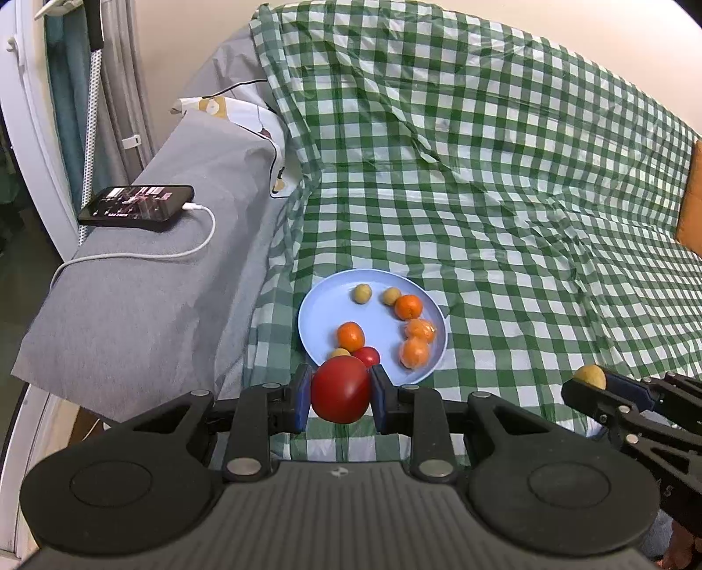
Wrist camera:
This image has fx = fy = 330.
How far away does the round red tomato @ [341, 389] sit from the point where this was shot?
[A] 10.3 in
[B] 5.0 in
[B]
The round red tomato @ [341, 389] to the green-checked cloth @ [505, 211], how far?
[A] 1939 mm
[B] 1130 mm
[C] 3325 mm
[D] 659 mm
[D]
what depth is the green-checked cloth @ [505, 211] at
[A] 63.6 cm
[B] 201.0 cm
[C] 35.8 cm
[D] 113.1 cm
[A]
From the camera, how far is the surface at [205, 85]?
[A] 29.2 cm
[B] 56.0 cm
[B]
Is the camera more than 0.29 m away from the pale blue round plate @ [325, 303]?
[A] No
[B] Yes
[B]
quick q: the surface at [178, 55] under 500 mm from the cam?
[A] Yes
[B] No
[B]
